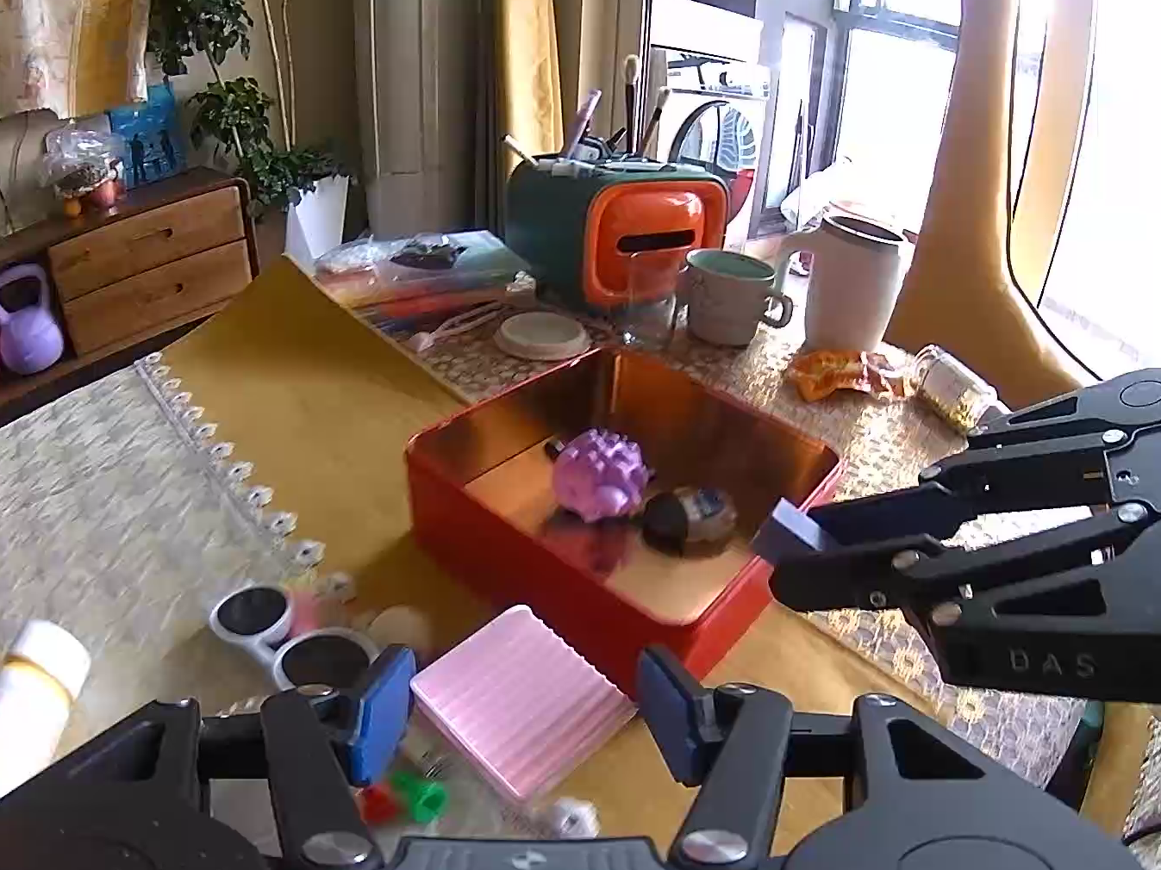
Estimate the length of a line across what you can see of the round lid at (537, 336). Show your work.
Actual size ≈ 8.6 cm
Endpoints: (493, 336), (590, 336)
Apparent size = 590 − 493 = 97 px
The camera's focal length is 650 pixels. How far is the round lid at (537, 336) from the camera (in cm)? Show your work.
Distance = focal length × actual size / apparent size = 650 × 8.6 / 97 = 57.6 cm
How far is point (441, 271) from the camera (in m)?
0.573
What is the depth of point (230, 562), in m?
0.348
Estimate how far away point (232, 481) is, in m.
0.405
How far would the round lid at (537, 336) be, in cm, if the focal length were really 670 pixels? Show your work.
Distance = focal length × actual size / apparent size = 670 × 8.6 / 97 = 59.4 cm
